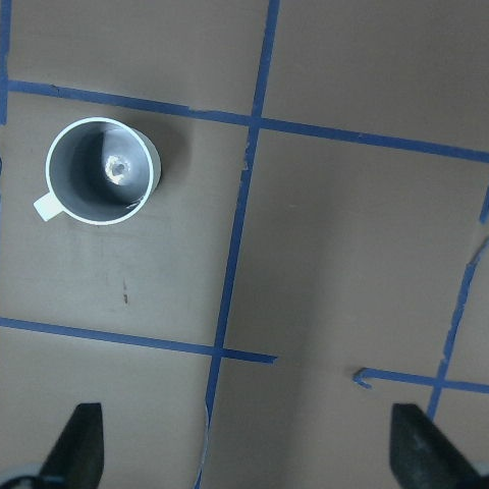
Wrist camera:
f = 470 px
**Is the cup at column 103, row 165 closer to the image's left edge than to its right edge?**
Yes

**If a hook dragged the handle at column 48, row 206 horizontally until it reached the nearer side edge of the picture, would it move right or left?**
Left

